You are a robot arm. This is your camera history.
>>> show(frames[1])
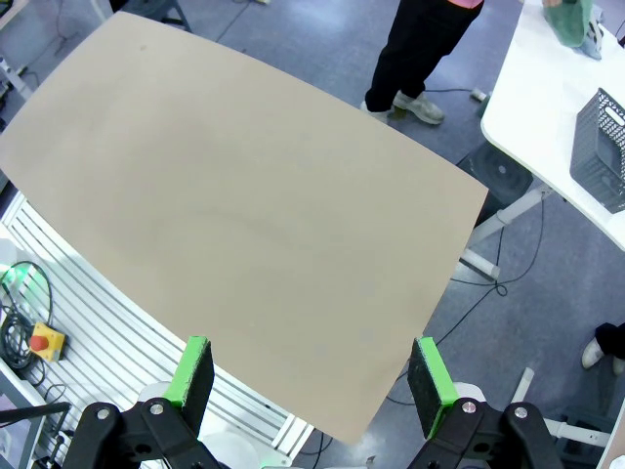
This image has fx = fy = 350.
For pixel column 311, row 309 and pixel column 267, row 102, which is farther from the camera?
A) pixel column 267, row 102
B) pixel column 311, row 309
A
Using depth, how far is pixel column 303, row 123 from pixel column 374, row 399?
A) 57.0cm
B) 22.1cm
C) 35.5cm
A
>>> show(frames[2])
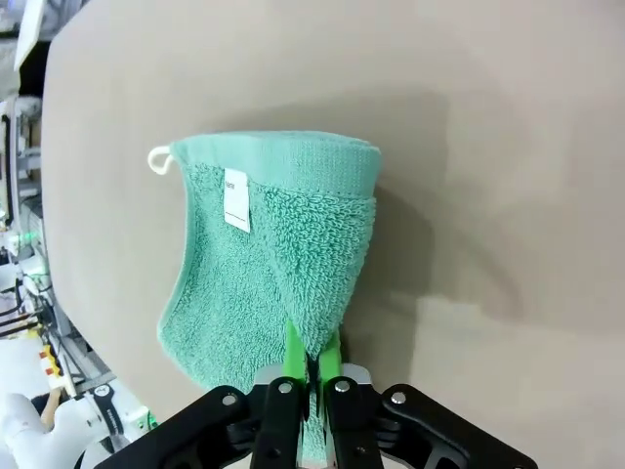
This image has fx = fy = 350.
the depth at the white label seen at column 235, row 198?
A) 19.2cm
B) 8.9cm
A
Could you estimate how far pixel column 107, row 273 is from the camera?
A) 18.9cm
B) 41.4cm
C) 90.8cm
B
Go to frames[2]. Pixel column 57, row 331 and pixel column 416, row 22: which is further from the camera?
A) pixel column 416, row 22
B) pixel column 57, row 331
B
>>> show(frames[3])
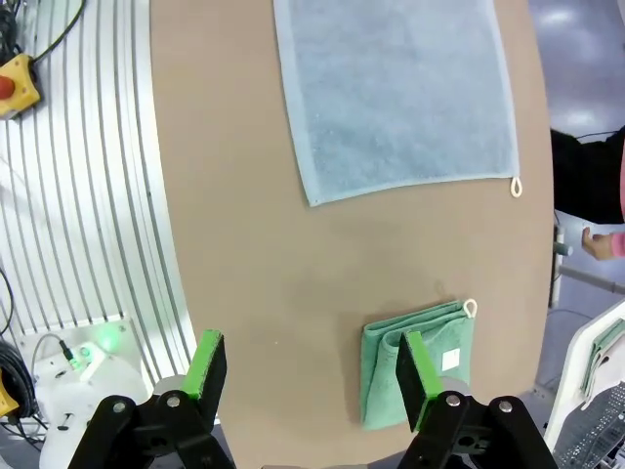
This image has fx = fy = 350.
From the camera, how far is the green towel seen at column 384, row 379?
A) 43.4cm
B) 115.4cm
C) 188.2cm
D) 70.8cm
A
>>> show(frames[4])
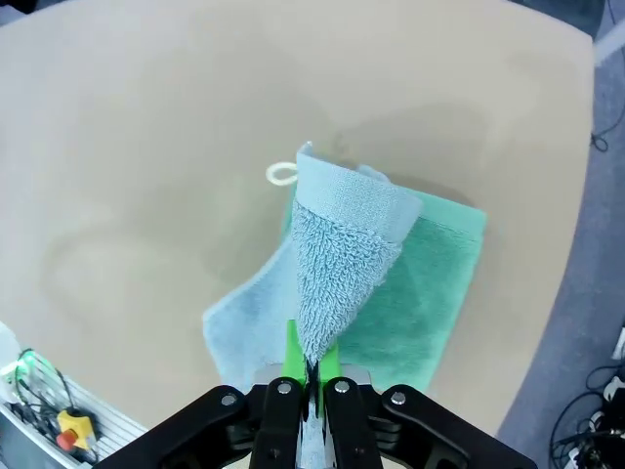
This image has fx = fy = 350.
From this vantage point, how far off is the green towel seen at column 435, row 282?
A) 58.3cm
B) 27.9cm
B
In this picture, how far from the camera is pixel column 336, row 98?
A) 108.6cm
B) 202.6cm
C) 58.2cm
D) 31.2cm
D
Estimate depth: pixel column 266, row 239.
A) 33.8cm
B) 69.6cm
A
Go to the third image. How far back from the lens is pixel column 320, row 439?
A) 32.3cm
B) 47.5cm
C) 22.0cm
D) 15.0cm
B
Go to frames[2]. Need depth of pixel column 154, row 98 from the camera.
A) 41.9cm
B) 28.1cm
B
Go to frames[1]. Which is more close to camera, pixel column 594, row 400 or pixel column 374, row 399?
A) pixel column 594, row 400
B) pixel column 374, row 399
B
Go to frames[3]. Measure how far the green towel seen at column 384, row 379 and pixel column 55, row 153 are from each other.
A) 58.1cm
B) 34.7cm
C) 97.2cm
A
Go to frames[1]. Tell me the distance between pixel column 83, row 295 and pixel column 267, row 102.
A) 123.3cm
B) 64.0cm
B
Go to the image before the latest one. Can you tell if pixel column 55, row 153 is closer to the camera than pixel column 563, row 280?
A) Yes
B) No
A
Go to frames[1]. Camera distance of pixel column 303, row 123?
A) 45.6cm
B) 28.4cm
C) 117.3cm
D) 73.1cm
D
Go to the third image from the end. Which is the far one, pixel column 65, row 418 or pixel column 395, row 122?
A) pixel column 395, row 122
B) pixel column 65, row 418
B
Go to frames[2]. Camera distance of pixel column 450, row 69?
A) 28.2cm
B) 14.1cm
B
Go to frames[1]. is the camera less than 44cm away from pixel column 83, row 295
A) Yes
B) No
B
